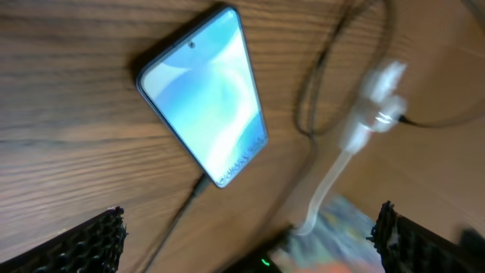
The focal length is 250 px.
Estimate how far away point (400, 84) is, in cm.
57.0
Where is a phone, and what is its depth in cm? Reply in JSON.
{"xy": [195, 83], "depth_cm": 15.4}
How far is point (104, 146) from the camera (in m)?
0.150
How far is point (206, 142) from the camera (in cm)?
19.3
